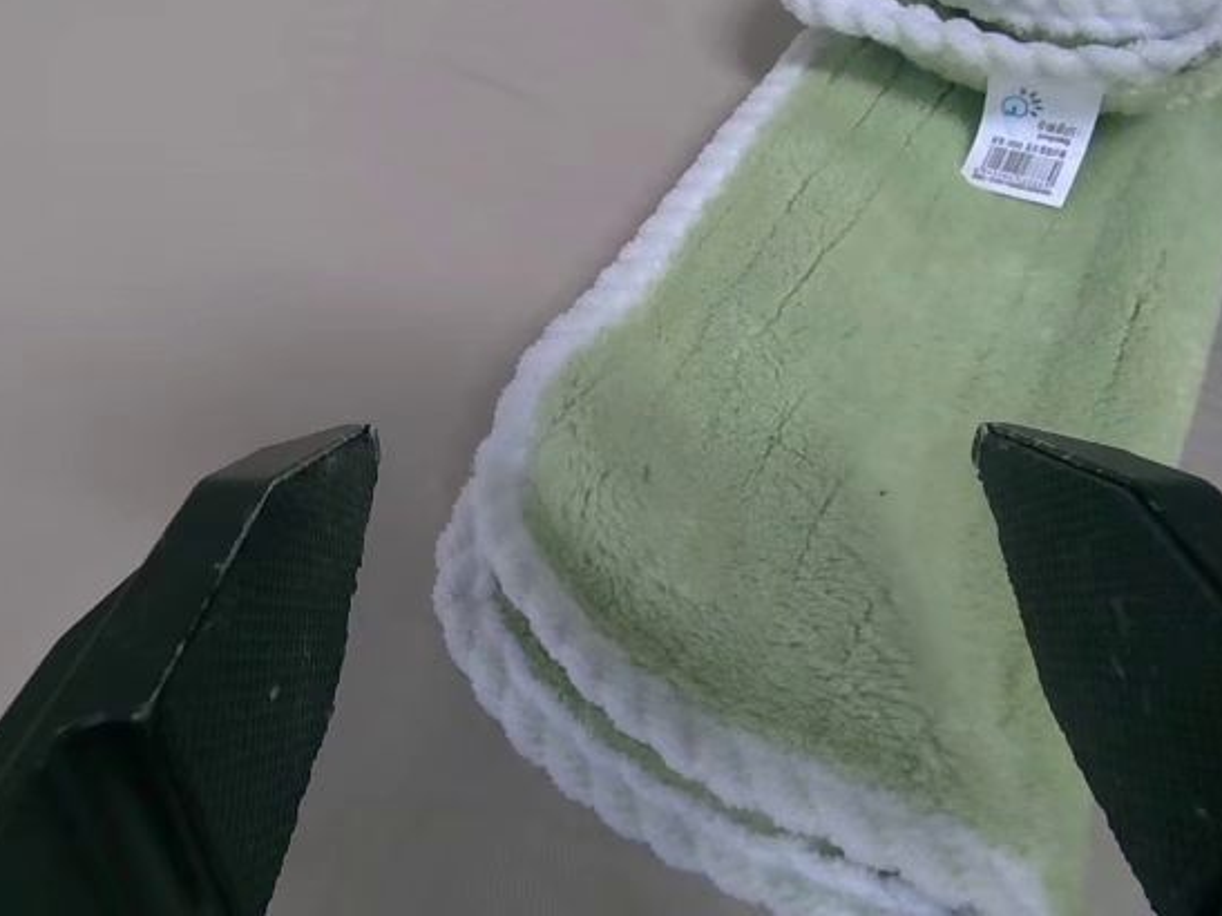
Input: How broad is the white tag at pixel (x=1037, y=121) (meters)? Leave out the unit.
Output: 0.022
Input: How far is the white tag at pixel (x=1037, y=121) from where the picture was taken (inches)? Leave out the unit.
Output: 7.4
